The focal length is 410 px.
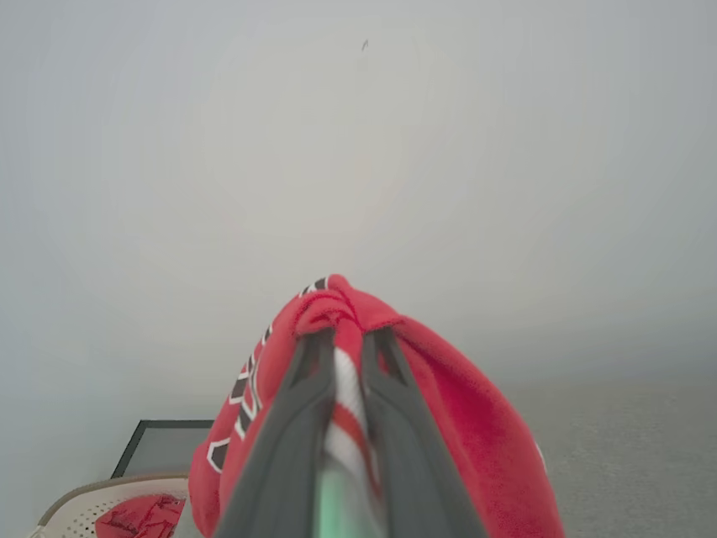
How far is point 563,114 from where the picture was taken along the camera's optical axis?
1.260ft

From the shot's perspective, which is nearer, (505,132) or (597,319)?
(505,132)

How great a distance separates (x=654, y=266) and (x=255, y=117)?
49.7cm

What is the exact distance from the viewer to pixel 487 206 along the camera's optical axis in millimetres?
457

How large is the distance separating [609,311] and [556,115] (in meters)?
0.30

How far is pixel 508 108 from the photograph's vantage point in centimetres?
38.3

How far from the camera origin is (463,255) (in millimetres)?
500

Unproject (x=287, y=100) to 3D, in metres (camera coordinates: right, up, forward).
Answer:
(-0.069, 0.163, 0.391)

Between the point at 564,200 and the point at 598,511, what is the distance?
0.30m

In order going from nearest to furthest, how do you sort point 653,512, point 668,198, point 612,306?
point 653,512 < point 668,198 < point 612,306

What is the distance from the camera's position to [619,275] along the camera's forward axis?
51.0cm

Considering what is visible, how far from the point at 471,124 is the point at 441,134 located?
30 mm

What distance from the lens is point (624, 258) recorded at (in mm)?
494

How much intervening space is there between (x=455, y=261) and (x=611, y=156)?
197 mm

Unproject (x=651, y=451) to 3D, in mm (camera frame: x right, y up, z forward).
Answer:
(275, -172, 385)

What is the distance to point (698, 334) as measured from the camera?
56.8 centimetres

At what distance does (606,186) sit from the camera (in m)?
0.43

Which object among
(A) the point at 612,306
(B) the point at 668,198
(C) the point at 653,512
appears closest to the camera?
(C) the point at 653,512

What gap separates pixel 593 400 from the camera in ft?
1.43

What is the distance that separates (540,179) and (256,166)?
302mm

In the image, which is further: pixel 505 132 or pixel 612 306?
pixel 612 306

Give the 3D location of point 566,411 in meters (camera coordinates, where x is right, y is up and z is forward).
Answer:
(0.215, -0.147, 0.429)

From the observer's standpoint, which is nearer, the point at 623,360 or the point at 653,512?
the point at 653,512
